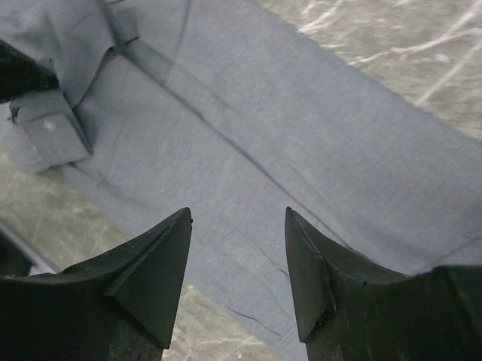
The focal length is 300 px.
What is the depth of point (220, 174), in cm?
28.3
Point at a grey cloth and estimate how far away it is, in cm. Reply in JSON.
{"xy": [223, 116], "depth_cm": 27.2}
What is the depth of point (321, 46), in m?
0.237
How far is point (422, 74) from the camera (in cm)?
21.2
